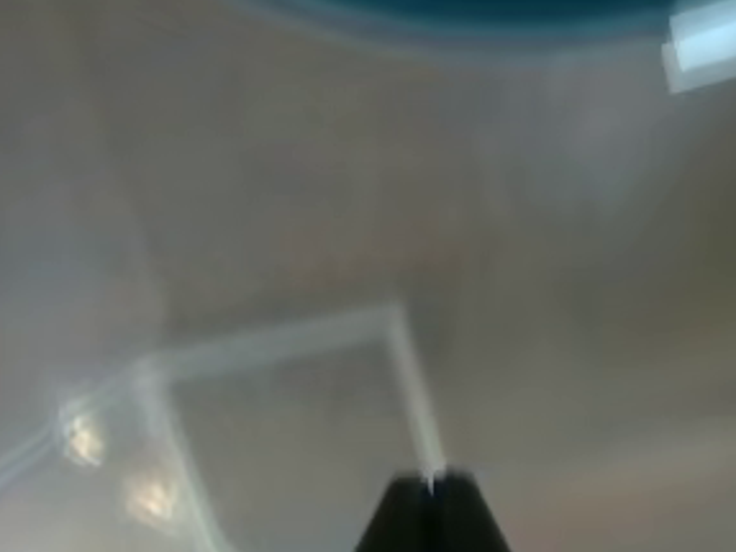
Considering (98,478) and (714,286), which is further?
(98,478)

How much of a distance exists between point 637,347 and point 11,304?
163mm

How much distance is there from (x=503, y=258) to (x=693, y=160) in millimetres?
51

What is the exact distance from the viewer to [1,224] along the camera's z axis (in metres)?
0.22

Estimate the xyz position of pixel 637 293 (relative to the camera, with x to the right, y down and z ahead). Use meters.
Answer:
(0.067, 0.004, 0.202)

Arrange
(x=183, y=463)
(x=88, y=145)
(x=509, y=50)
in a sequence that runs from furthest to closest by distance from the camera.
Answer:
(x=183, y=463)
(x=88, y=145)
(x=509, y=50)

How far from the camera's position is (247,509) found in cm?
23.6

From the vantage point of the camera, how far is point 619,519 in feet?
0.73

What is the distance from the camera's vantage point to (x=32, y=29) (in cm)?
20.6

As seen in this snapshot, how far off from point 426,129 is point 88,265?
95 millimetres

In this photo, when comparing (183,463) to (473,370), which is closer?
(473,370)

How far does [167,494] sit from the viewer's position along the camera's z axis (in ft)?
0.78

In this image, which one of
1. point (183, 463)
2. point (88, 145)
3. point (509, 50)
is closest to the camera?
point (509, 50)

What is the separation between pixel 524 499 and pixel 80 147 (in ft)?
0.48

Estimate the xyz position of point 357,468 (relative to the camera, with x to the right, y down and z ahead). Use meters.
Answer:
(-0.002, 0.051, 0.228)

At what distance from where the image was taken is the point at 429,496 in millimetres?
87

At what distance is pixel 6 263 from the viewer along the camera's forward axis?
225 mm

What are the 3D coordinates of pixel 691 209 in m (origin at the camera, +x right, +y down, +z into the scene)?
(0.078, -0.016, 0.194)

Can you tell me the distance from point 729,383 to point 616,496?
0.04 metres

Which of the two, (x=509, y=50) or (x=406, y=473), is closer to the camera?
(x=509, y=50)

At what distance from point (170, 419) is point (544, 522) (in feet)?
0.34

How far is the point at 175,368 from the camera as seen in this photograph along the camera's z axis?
0.23m

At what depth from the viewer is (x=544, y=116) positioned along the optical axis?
0.634ft
